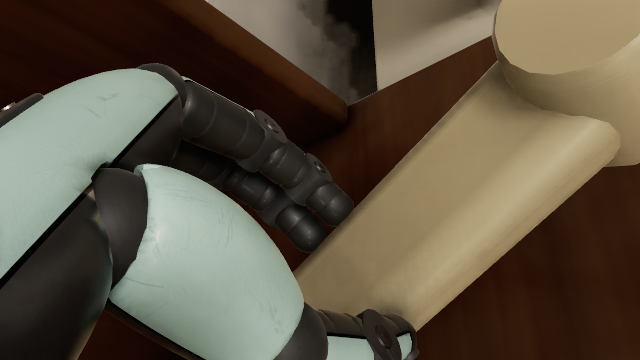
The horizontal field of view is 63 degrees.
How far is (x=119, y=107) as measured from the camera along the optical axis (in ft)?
0.294

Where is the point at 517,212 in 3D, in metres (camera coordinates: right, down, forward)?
(0.048, 0.008, 0.128)

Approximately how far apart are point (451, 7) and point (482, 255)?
0.288 m

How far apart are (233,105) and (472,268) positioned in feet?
0.246

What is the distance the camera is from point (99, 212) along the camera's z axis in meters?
0.073

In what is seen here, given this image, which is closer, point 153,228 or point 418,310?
point 153,228

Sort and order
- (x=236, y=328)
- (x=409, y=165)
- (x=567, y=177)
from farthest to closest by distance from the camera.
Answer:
(x=409, y=165) → (x=567, y=177) → (x=236, y=328)

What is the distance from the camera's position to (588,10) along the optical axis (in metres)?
0.113

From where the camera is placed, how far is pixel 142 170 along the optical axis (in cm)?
8.1

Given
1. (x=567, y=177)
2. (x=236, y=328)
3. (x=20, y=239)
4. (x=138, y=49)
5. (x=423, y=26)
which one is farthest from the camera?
(x=423, y=26)

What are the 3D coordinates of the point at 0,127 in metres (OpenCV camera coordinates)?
(-0.046, -0.008, 0.076)

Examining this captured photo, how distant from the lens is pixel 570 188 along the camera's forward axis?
0.129m

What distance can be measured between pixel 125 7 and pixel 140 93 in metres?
0.158

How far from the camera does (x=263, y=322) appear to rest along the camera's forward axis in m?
0.085

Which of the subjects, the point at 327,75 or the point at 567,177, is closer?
the point at 567,177

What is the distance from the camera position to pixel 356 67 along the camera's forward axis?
689 mm

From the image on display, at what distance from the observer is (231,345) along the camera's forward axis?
3.27 inches

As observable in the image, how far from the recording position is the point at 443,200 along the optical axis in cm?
13.7

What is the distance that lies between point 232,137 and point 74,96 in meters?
0.051

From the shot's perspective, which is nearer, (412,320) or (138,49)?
(412,320)

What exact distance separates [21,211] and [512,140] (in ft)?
0.351

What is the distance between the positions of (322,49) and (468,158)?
524 millimetres

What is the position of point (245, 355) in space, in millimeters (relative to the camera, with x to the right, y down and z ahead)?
(-12, 28, 85)
